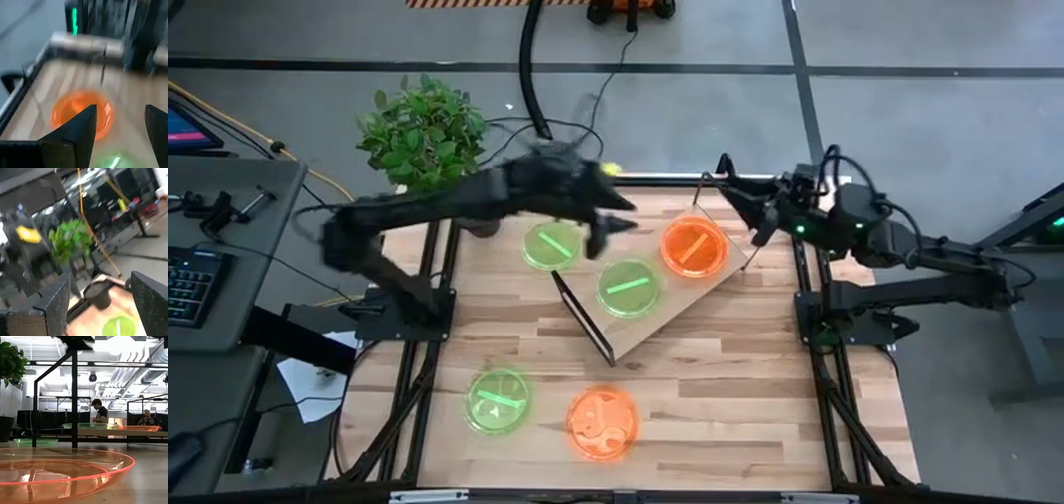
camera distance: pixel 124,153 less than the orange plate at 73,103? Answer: Yes.
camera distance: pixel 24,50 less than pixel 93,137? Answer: No.
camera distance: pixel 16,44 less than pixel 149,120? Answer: No.
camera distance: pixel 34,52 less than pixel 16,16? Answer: Yes.
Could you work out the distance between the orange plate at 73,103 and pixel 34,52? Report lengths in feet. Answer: 5.8
